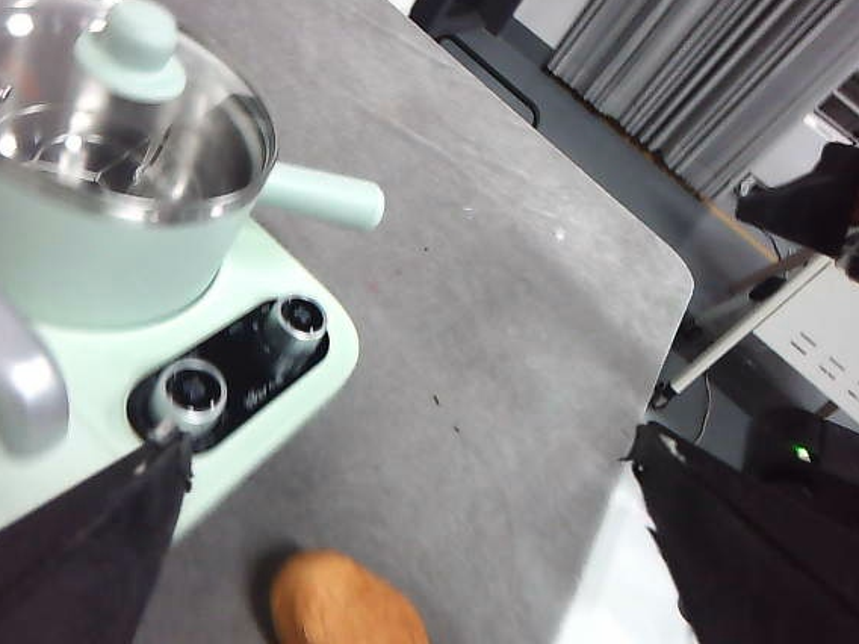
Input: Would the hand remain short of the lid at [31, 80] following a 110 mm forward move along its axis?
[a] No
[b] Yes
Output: b
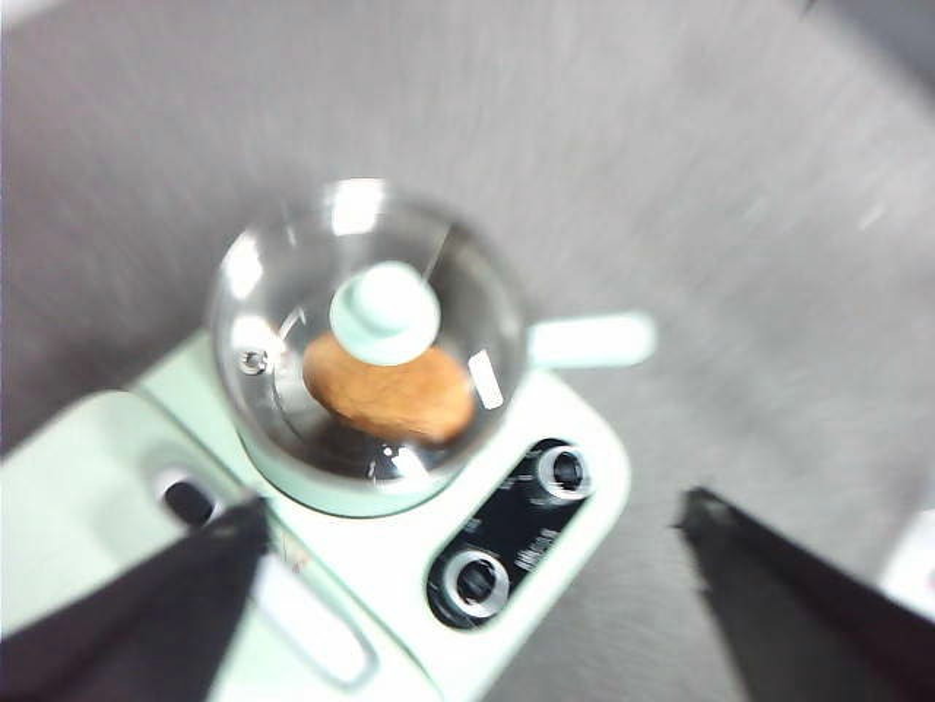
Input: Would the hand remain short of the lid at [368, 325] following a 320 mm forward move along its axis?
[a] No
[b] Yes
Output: a
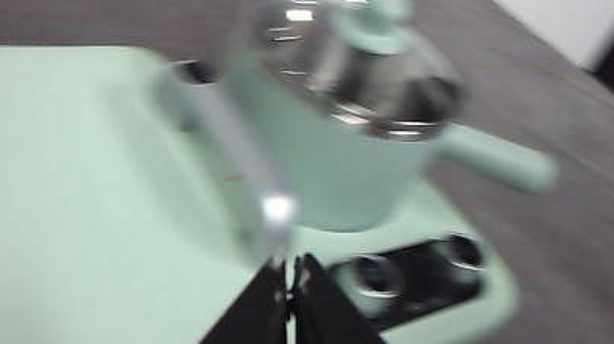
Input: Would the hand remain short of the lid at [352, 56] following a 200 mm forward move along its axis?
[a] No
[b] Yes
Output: b
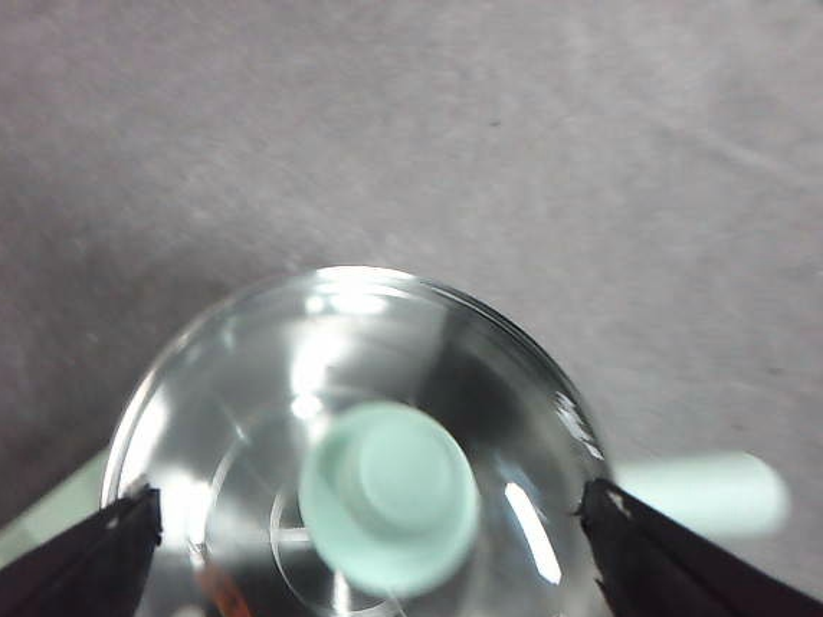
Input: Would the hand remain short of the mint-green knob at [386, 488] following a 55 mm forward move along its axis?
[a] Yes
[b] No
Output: b
